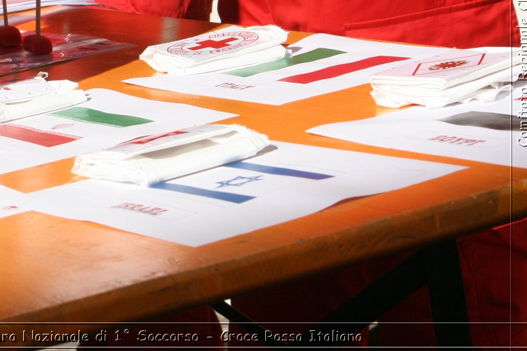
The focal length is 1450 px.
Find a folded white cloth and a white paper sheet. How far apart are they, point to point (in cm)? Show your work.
Folded white cloth: at (171, 154), depth ≈ 99.5 cm
White paper sheet: at (235, 191), depth ≈ 95.3 cm
Difference across the image ≈ 4.5 cm
Depth difference = 99.5 - 95.3 = 4.2 cm
Distance = √(difference across the image² + depth difference²) = √(4.5² + 4.2²) = 6.2 cm
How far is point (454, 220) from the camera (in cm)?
91.3
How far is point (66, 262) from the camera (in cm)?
88.8
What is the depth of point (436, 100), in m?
1.055
